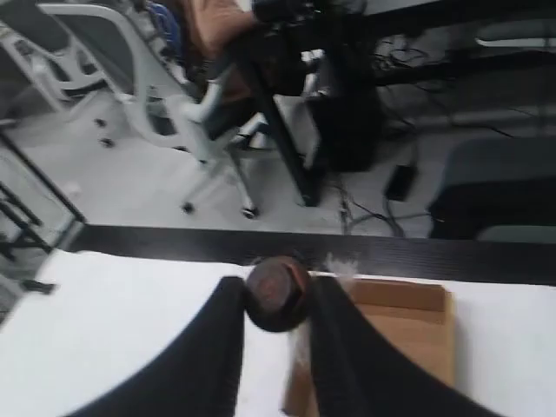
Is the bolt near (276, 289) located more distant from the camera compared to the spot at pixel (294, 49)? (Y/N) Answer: N
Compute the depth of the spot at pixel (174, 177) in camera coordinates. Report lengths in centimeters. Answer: 229.9cm
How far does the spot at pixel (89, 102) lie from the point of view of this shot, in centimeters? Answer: 353.7cm
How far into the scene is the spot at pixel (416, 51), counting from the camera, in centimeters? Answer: 230.4cm
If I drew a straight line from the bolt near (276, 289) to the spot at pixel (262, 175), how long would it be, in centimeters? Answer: 191.6cm
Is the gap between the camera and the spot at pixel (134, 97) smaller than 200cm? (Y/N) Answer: Y
